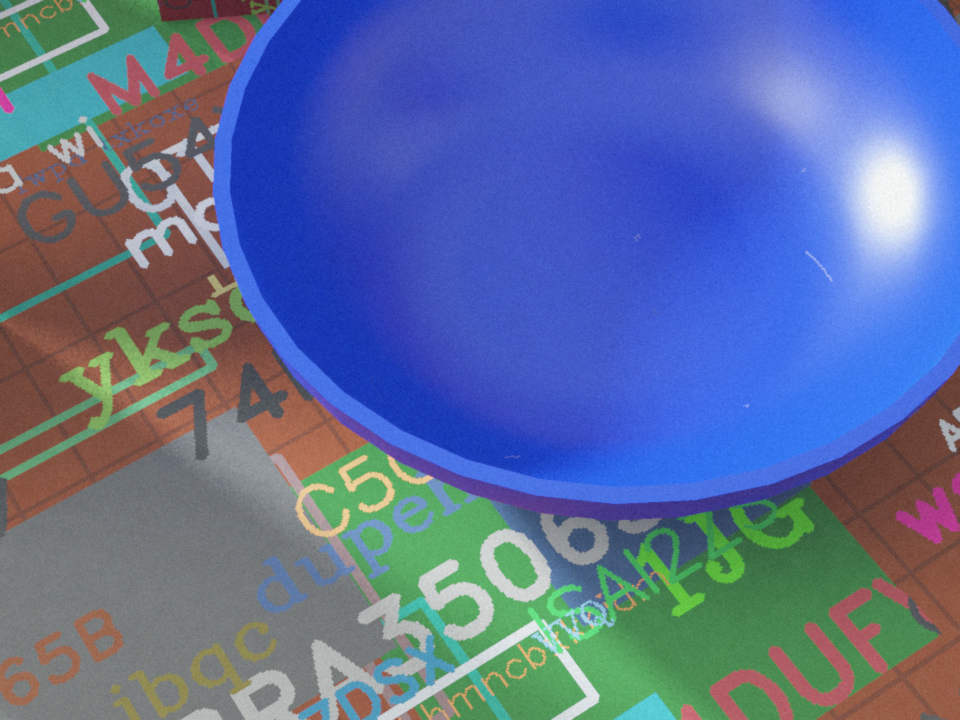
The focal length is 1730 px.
how far away is the bowl at [603, 236] from the camera in this shot
Roughly is fine.
Answer: About 34 cm.
how far away is the surface at [778, 190] from the camera in this shot
Roughly is fine.
Answer: About 35 cm.
how far away is the surface at [878, 690] from the camera in this shot
Roughly is fine.
Answer: About 30 cm.
